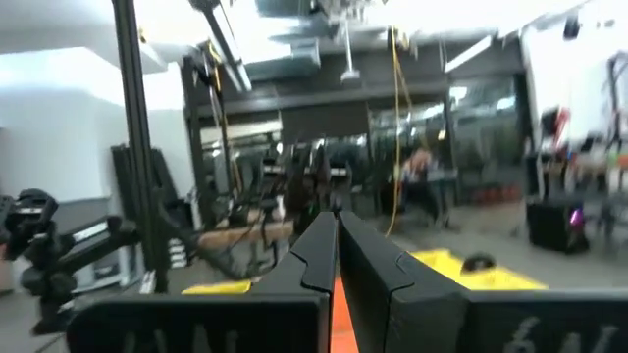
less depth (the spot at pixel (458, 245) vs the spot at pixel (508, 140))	spot at pixel (458, 245)
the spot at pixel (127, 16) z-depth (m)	0.81
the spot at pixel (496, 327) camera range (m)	0.04
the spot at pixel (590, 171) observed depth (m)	3.11
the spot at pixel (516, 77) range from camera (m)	4.79
